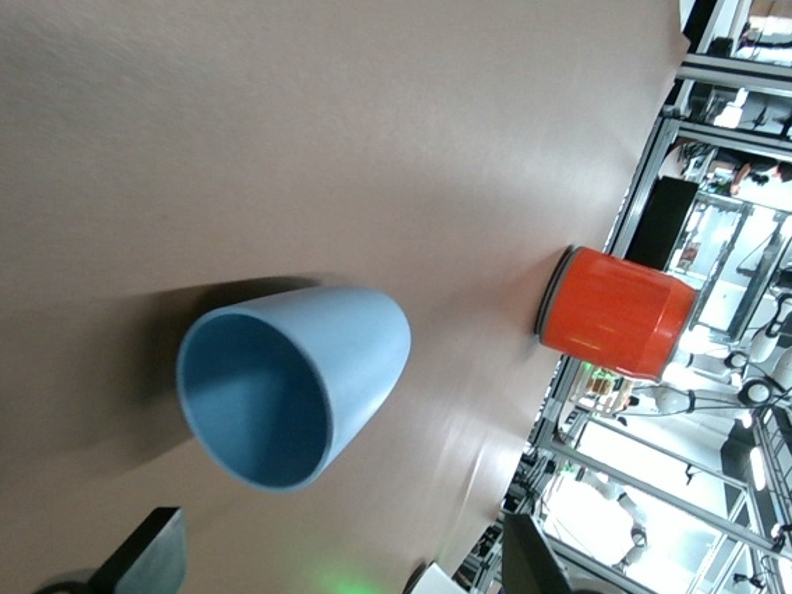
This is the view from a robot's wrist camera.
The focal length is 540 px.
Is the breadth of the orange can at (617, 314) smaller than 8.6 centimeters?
no

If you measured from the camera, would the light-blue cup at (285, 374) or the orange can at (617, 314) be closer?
The light-blue cup, I think.

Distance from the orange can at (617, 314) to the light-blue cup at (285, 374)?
Estimated: 665 millimeters.

